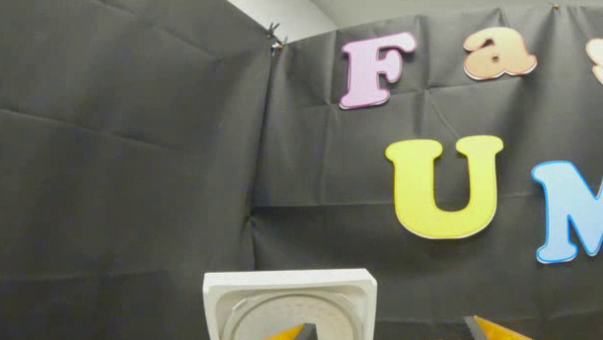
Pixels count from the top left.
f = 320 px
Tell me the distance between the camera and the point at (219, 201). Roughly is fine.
43 in.
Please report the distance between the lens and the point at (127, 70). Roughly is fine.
32 in.
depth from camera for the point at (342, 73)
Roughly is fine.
47 in.
